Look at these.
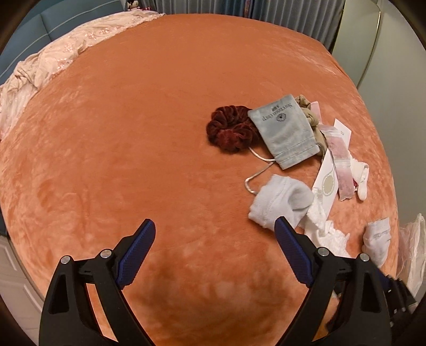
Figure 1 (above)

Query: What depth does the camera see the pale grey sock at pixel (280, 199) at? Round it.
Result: Somewhere near 15 cm.
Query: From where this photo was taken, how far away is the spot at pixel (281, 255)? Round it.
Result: 16 cm.
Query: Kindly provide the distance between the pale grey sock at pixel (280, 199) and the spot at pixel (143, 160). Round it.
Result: Around 17 cm, point to point.
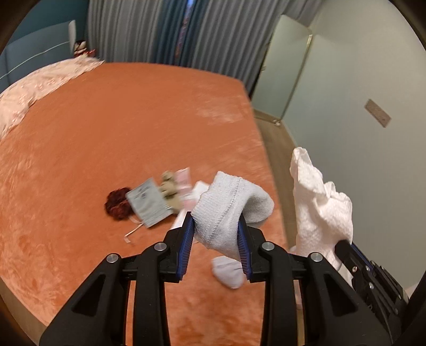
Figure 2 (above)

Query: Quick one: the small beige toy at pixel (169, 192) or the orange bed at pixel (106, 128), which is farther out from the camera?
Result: The orange bed is further away.
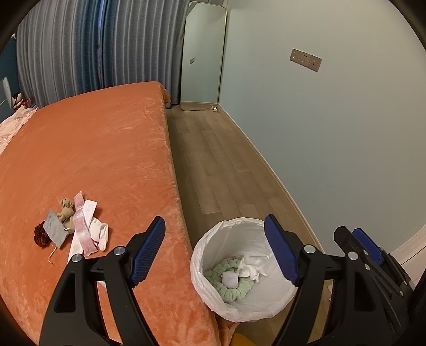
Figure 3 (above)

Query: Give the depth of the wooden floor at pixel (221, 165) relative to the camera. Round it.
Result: It's 131 cm away.
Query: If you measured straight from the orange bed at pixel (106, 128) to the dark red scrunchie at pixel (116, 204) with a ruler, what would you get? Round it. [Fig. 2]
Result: Straight line: 36 cm.
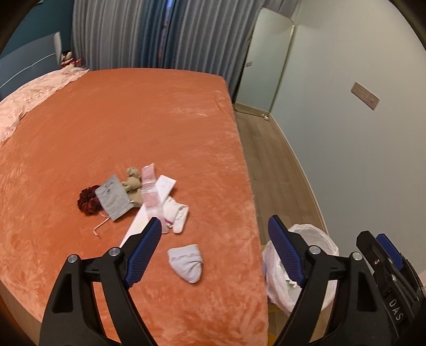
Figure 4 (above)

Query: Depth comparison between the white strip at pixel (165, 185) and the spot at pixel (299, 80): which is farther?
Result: the spot at pixel (299, 80)
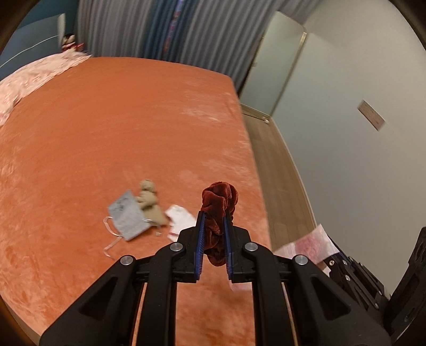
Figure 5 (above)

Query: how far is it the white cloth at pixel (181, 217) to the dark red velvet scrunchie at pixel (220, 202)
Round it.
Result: 26 cm
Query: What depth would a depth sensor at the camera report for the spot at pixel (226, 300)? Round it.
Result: Looks like 27 cm.
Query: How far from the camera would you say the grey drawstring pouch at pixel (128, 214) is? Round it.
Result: 30 cm.
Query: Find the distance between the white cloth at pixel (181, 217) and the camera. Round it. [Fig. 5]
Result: Around 35 cm.
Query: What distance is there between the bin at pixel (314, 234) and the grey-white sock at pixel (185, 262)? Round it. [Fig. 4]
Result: approx 37 cm
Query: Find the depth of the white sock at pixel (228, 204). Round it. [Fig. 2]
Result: 11 cm or so.
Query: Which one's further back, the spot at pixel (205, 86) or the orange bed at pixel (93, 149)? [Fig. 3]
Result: It would be the spot at pixel (205, 86).
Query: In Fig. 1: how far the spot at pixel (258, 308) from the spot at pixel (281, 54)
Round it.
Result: Around 67 cm.
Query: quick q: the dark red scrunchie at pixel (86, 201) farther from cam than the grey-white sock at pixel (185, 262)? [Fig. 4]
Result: yes
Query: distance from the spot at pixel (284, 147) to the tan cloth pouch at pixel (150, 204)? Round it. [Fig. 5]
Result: Approximately 163 cm.
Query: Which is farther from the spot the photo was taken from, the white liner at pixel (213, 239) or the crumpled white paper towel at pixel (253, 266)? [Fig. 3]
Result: That would be the crumpled white paper towel.
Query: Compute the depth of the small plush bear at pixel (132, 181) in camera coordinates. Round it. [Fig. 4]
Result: 37 cm or so.
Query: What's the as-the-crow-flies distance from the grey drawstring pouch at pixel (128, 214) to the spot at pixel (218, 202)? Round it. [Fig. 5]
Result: Around 27 cm.
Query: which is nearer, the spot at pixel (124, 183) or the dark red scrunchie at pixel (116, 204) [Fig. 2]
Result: the dark red scrunchie at pixel (116, 204)
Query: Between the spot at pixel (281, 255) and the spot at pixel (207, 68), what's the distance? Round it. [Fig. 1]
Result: I'd say 40 cm.
